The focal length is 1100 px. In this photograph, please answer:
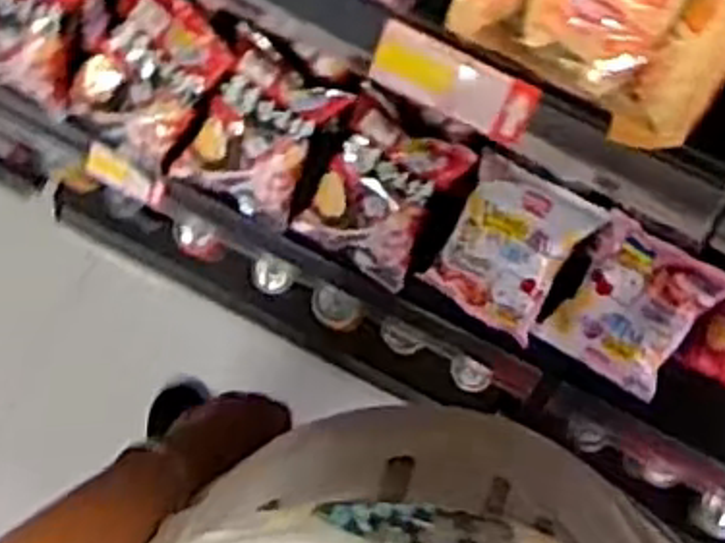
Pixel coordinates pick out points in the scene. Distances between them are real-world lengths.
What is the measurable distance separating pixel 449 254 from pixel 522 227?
80 mm

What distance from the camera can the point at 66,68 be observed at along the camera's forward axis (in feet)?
3.81

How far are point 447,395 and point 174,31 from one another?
0.54m

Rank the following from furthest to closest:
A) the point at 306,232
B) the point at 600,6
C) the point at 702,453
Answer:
the point at 702,453 → the point at 306,232 → the point at 600,6

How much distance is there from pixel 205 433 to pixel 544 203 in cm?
47.6

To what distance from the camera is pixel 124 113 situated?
1.14 metres

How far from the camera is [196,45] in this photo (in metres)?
1.10

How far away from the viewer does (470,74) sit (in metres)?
0.60

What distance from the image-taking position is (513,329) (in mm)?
1125

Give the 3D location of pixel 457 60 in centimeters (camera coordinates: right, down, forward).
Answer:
(5.2, -11.4, 60.1)

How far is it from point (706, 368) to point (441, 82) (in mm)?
609

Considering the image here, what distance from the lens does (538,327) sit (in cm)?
111.7

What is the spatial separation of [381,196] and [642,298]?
0.896 ft

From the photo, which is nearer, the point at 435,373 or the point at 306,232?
the point at 306,232

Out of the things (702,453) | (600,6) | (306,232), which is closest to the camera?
(600,6)

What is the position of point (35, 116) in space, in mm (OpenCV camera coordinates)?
(-348, -165, 1204)

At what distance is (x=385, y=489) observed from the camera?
52.1 centimetres

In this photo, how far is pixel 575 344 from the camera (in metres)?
1.11

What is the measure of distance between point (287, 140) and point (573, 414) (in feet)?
1.61

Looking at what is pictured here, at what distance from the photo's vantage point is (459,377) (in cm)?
129.8

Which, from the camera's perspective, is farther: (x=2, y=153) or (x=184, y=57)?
(x=2, y=153)

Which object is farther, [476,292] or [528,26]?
[476,292]

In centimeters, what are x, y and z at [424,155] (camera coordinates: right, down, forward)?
(6.0, -11.2, 107.2)
